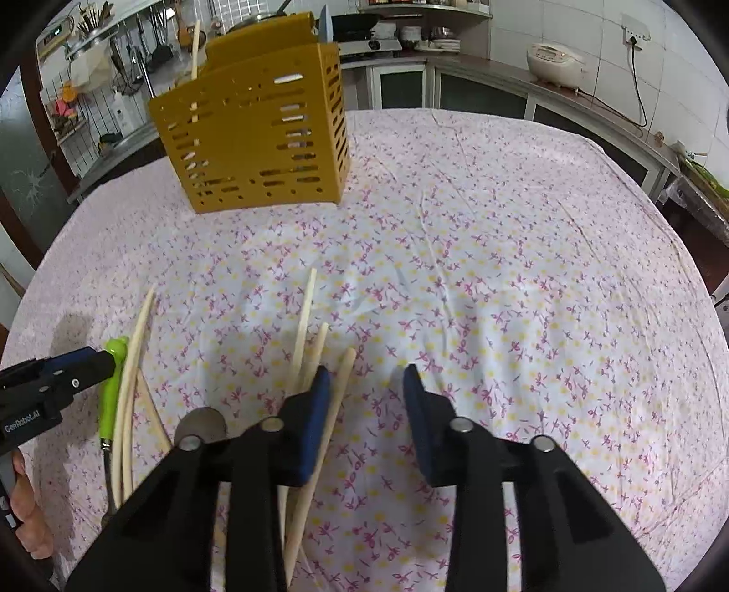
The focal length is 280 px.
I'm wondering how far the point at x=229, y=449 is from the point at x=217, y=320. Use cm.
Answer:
11.1 centimetres.
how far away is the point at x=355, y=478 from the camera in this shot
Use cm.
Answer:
10.7 centimetres.
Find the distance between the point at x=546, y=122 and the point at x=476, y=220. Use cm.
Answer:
92.4 centimetres.
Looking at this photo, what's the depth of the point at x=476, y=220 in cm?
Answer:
19.6 centimetres.
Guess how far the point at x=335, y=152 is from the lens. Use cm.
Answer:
19.3 centimetres.
